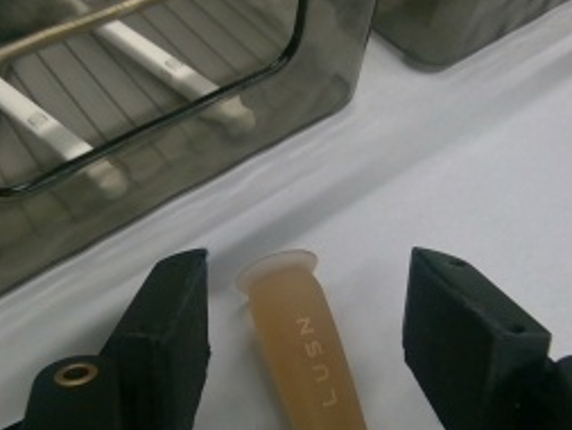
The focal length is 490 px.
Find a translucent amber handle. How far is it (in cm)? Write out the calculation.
Location: (317, 381)
Endpoints: (283, 405), (354, 383)
Apparent size = sqrt((354 - 283)^2 + (405 - 383)^2) = 74 px
Real size ≈ 1.5 cm
Distance = focal length * real size / apparent size = 490 * 1.5 / 74 = 9.9 cm
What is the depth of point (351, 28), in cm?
13.7
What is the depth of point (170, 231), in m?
0.142
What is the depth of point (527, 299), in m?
0.135
